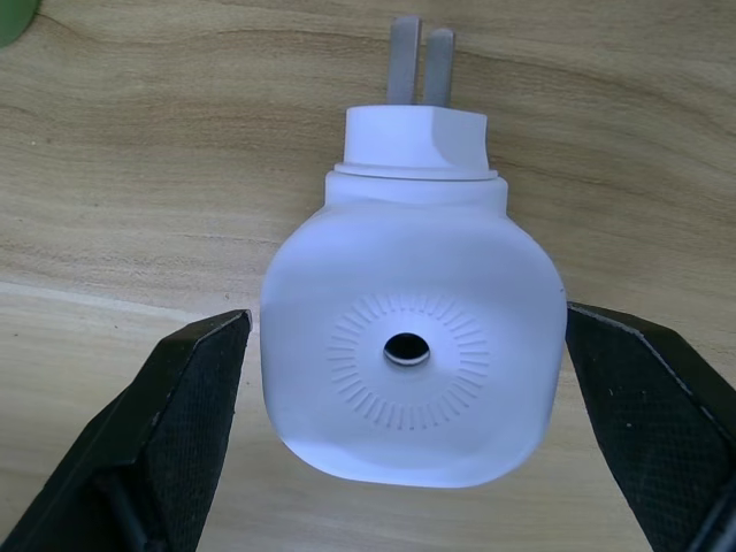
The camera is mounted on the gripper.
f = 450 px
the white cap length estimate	2.6 cm
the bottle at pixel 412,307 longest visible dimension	9.7 cm
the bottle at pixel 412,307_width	4.9 cm
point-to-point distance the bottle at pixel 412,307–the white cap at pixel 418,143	2.9 cm
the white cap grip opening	1.3 cm
